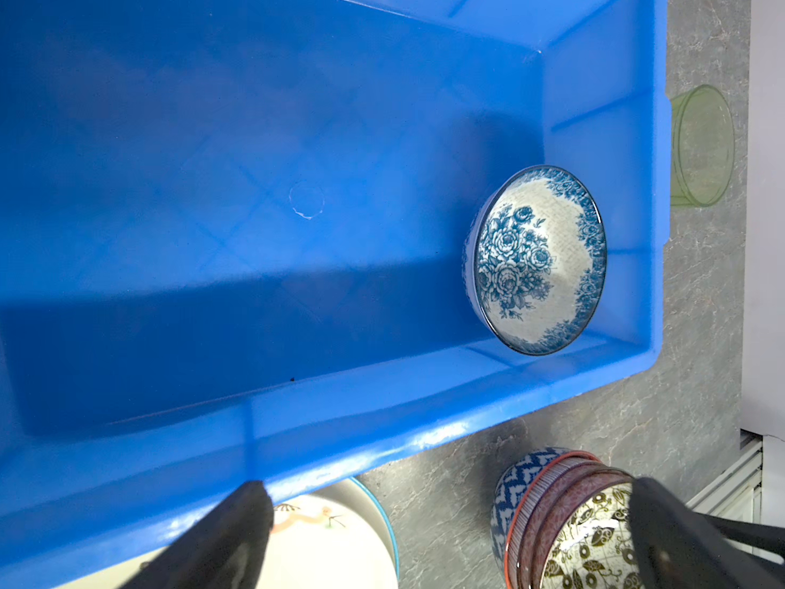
Looking at the picture, are the fingertips to the right or to the left of the leaf-patterned bowl near (536,241)?
=> left
Would getting the leaf-patterned bowl near (536,241) to the blue plastic bin near (216,163) involve moving it closer to the camera or farther from the camera?
=> closer
to avoid bumping into the blue plastic bin near (216,163), should the gripper go left or right?
=> right
is the green cup near (704,127) too far away for the fingertips if they can only reach 10 centimetres? True or false?
=> True.
Using the green cup near (704,127) as the origin, is the leaf-patterned bowl near (536,241) up or down along the image's vertical axis?
=> down
